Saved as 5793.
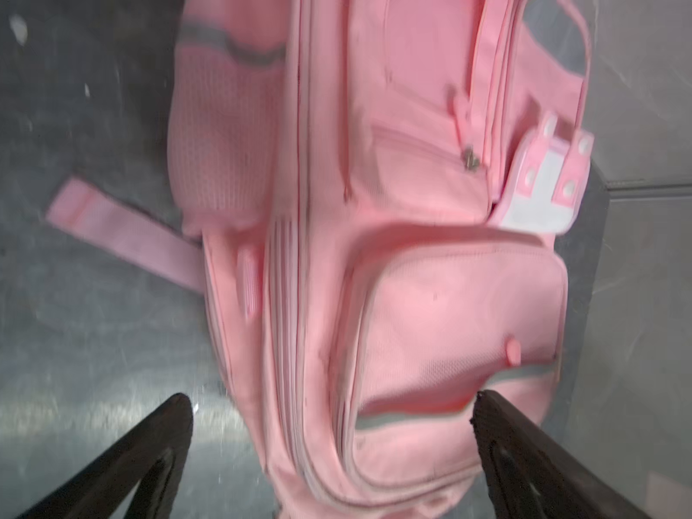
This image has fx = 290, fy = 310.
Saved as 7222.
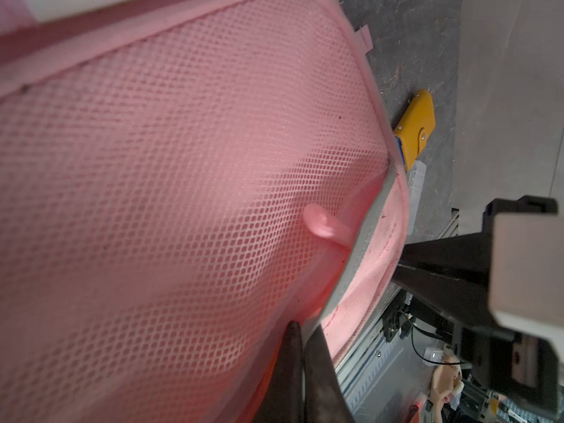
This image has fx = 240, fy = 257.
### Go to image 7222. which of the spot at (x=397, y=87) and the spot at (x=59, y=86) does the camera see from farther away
spot at (x=397, y=87)

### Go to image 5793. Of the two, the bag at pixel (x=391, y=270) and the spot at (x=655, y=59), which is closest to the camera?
bag at pixel (x=391, y=270)

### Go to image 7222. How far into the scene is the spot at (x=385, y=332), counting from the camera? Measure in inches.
17.8

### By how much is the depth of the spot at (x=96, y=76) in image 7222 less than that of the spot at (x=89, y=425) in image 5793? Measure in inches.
4.1

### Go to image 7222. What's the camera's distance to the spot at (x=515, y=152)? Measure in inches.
19.4

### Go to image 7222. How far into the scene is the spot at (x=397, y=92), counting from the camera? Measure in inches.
13.4

